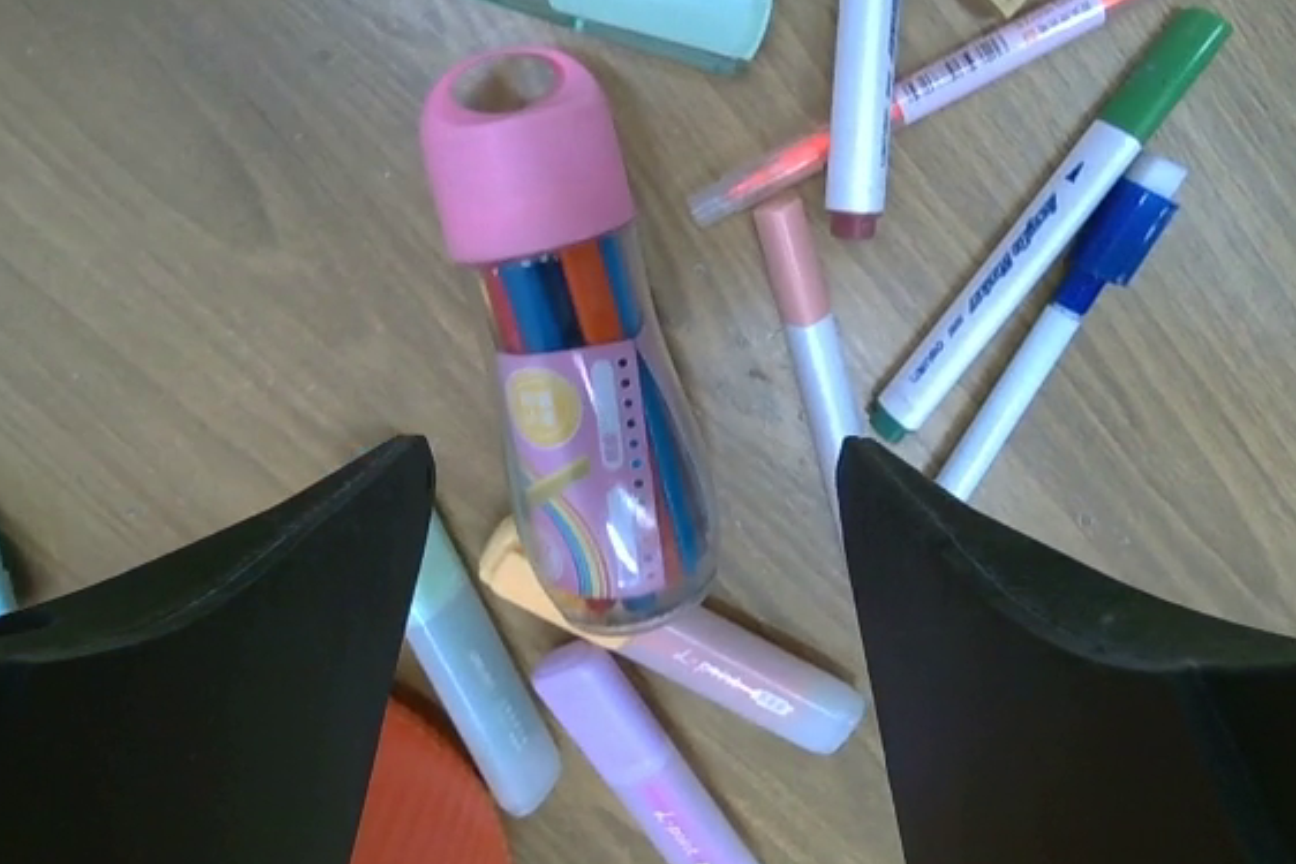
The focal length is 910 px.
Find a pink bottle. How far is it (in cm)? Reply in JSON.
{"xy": [533, 203], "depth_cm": 18.4}
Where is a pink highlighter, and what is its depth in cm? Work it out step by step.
Position in the image: (579, 683)
Endpoints: (619, 798), (679, 754)
Size in pixels = sqrt((679 - 619)^2 + (798 - 754)^2) = 74 px
Real size: about 2.2 cm
Distance from the camera = focal length * real size / size in pixels = 910 * 2.2 / 74 = 27.1 cm
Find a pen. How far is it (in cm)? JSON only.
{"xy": [1112, 245], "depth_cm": 21.1}
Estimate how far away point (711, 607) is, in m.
0.264
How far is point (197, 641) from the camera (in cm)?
7.8
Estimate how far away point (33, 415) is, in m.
0.252
